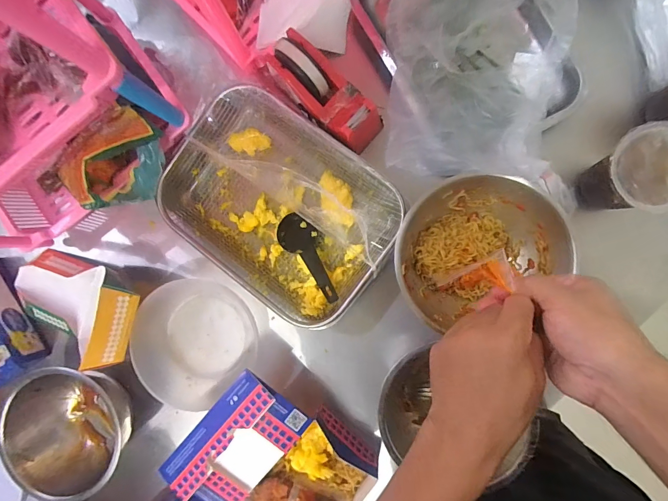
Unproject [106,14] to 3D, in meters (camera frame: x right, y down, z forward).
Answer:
(-0.294, -0.305, 0.454)

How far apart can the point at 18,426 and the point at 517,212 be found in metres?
0.718

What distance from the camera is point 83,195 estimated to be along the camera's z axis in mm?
417

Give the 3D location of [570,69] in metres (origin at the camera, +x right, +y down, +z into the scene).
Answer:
(0.291, -0.222, 0.431)

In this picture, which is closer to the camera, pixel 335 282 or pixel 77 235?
pixel 335 282

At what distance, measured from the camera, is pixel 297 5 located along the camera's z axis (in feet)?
1.613

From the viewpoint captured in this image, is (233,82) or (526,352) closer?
(526,352)

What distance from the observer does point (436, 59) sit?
424 millimetres

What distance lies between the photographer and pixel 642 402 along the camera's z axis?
0.239 metres

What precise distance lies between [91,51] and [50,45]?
0.046 m

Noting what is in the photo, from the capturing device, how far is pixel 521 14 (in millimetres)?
446

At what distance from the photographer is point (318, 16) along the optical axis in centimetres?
45.5

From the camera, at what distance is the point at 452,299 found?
47.2cm

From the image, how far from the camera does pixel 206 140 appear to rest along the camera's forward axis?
0.471m

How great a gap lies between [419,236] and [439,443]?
25.2cm

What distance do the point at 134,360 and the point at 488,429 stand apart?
1.439 feet

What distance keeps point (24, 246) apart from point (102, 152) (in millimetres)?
208

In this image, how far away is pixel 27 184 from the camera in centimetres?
52.6

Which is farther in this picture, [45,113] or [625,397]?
[45,113]

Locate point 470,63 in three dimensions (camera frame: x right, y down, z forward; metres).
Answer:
(0.176, -0.241, 0.454)

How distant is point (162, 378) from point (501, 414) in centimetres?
44.2

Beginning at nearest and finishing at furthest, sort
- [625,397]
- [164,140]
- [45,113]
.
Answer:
[625,397] < [45,113] < [164,140]

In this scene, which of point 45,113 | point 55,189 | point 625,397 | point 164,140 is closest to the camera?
point 625,397
